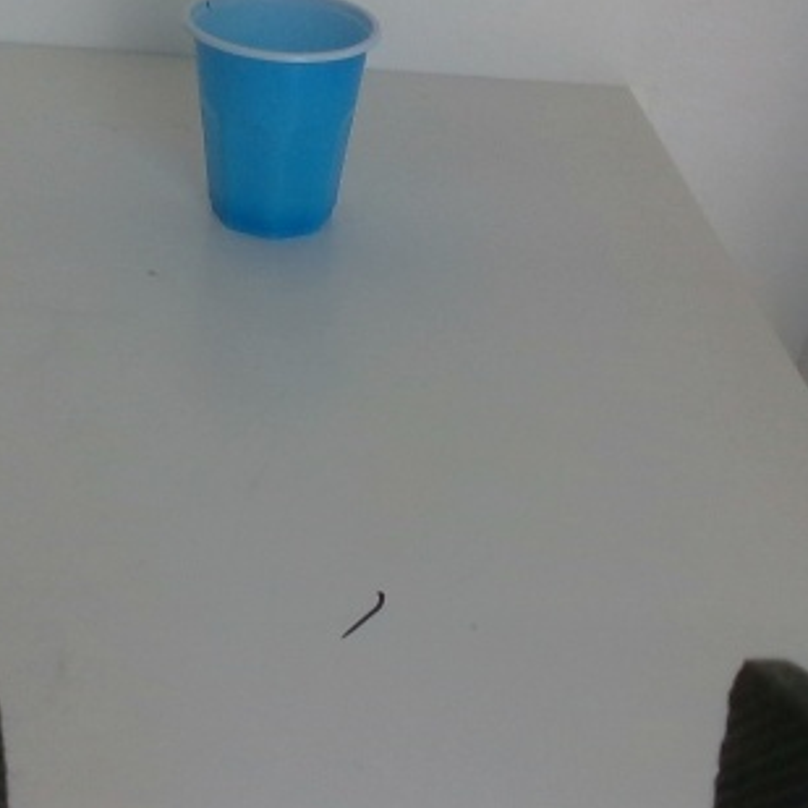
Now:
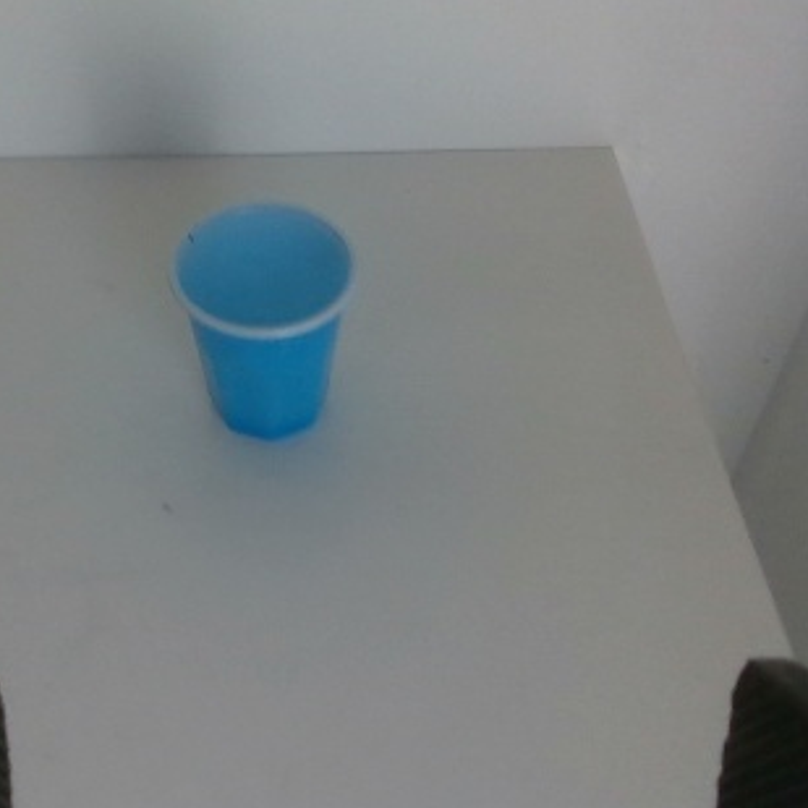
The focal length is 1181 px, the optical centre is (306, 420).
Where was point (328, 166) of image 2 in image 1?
hidden
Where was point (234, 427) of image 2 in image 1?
[232, 226]
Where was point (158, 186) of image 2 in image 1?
[176, 72]
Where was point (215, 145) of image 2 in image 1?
hidden
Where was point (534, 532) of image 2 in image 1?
[546, 326]
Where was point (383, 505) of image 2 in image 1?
[384, 295]
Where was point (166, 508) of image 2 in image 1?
[151, 275]
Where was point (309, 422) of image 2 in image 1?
[314, 226]
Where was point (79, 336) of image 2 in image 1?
[80, 155]
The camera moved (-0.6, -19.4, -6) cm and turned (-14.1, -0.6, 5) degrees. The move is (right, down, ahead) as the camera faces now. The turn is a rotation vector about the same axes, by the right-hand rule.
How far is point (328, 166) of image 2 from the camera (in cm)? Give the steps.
In image 1: hidden, so can't triangulate
Depth by eye ≈ 61.6 cm
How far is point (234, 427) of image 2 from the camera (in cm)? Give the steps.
In image 1: (232, 226)
Lens distortion: small
Corrected for the turn = (232, 226) rotated by (14.1, 0.6, -5) degrees = (208, -84)
Parallax in y = -84 - 427 = -511 px
Pixels from centre = -84 - 420 = -504 px
Depth = (focal length × move down - pixels from centre × move ahead) / parallax = (1181 × (-19.4) - (-504) × (-6)) / (-511) = (-22911.4 - 3024) / (-511) = -25935.4 / (-511) = 50.8 cm
